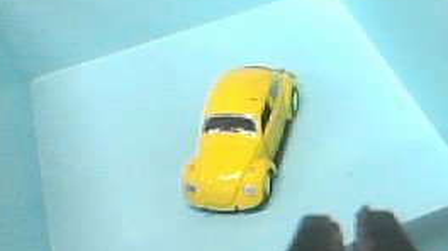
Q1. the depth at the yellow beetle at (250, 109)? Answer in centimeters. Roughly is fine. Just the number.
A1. 45

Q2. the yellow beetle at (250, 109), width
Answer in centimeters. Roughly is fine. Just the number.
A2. 4

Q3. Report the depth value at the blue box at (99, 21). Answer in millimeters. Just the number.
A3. 548

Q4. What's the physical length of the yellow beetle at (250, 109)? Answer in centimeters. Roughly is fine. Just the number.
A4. 9

